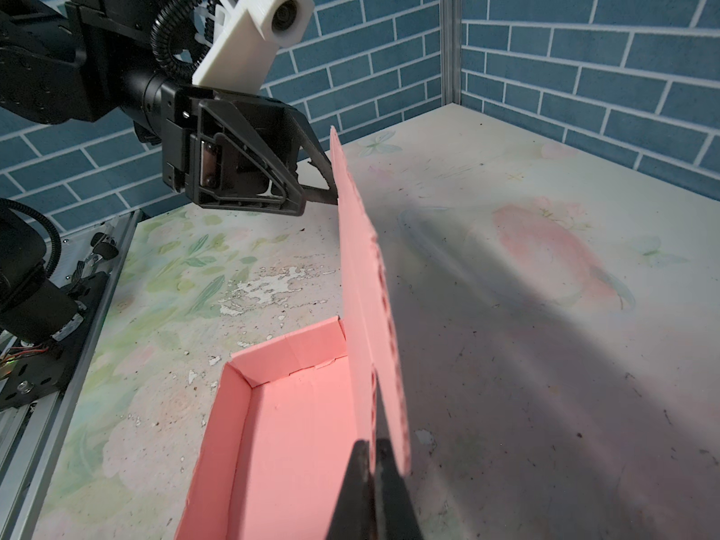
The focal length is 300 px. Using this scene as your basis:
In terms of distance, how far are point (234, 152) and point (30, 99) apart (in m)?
0.151

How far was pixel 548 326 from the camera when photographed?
0.873ft

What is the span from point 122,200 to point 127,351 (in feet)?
1.330

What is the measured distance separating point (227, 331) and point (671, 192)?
0.539 m

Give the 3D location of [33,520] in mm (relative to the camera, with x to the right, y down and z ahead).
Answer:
(-265, 189, 246)

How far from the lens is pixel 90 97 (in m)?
0.235

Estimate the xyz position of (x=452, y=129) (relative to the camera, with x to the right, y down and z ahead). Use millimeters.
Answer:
(184, -257, 606)

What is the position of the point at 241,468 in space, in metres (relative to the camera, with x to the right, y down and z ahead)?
(-0.092, 0.146, 0.236)

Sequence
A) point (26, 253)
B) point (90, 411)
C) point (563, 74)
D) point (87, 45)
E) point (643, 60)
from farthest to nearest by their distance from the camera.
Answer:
point (563, 74) > point (643, 60) > point (26, 253) > point (90, 411) > point (87, 45)

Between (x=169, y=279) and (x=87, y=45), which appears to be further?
(x=169, y=279)

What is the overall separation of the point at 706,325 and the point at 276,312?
39.3 centimetres

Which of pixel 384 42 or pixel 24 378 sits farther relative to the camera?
pixel 384 42

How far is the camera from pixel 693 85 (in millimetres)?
342

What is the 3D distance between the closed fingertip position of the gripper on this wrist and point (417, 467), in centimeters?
14.7

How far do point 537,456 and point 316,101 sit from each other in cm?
67.8

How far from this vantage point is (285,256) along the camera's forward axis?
0.423 m

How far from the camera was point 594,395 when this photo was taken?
8.60 inches

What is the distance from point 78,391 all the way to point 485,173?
0.578m

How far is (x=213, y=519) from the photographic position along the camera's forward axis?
0.656 feet

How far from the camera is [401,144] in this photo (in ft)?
1.988

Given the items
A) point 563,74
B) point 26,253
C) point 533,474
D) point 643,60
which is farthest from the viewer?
point 563,74

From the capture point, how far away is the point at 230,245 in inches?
18.70

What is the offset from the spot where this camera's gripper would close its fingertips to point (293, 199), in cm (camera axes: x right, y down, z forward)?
(-4.5, -9.7, 11.0)

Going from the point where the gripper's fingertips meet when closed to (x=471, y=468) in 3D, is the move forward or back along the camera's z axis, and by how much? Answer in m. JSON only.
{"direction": "forward", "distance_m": 0.111}

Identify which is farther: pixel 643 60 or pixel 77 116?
pixel 643 60

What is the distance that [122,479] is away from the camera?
25.3cm

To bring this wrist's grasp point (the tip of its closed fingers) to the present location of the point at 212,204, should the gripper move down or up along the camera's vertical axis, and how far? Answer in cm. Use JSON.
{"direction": "up", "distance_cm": 9.7}
